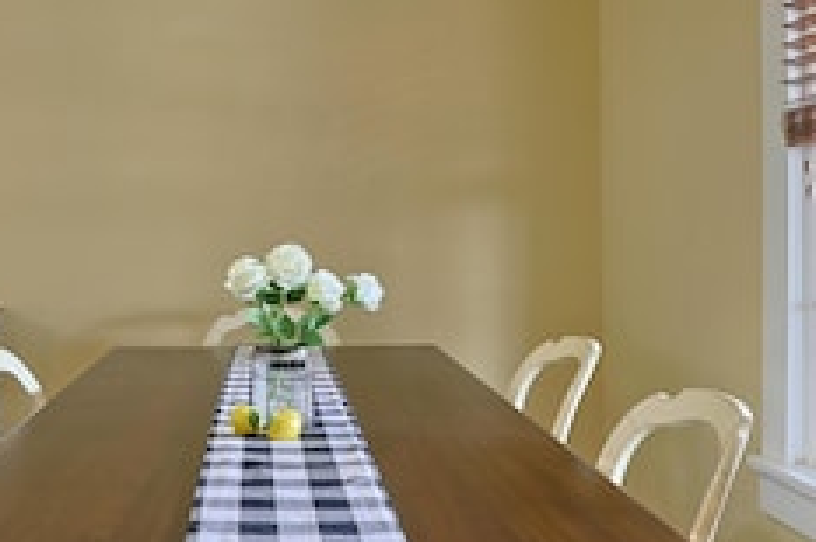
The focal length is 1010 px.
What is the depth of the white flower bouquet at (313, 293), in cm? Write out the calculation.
Edge pixels: (226, 290), (385, 290)
True size ≈ 32.1 cm
Size in the image = 385 − 226 = 159 px
Depth = focal length × true size ÷ size in the image = 1010 × 32.1 ÷ 159 = 203.9 cm
